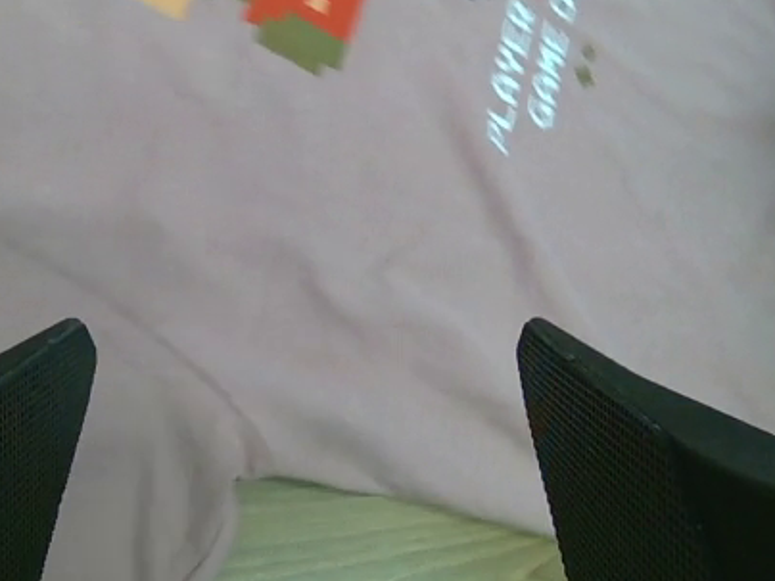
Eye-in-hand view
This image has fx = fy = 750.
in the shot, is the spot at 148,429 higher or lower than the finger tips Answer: lower
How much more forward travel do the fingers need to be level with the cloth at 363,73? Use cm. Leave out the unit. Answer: 16.2
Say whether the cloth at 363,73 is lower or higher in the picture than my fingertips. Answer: higher
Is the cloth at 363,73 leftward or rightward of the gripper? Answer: right
